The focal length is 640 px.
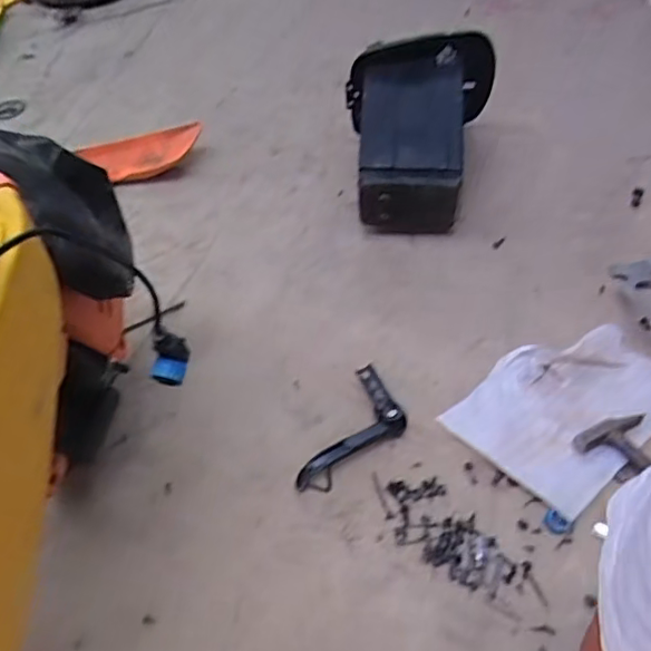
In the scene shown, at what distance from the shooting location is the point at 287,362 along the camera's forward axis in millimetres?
1094

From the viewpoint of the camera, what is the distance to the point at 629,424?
971 mm

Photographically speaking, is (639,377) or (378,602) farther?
(639,377)

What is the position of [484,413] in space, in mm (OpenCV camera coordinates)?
(250, 138, 1015)

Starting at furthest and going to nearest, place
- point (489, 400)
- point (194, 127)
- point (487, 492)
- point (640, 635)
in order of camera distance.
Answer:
point (194, 127), point (489, 400), point (487, 492), point (640, 635)

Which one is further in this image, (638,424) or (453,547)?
(638,424)

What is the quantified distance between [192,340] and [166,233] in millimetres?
355

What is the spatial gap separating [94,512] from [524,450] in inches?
25.25

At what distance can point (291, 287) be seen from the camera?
1186 millimetres

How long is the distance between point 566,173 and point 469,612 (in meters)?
1.039

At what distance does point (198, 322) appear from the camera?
3.744 ft

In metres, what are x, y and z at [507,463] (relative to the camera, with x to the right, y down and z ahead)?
(0.269, 0.203, 0.949)

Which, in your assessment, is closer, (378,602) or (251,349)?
(378,602)

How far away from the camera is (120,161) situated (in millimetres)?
1469

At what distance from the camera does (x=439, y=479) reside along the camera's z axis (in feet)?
3.113

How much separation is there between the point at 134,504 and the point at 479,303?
67.4cm

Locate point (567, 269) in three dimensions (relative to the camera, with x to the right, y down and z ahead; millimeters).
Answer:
(451, -105, 1199)

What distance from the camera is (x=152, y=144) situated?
4.870ft

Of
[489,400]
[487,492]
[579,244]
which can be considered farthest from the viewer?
[579,244]

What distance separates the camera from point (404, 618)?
83.0 cm

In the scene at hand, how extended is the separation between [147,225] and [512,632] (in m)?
1.035

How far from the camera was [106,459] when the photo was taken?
3.279ft

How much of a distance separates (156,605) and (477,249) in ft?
2.839
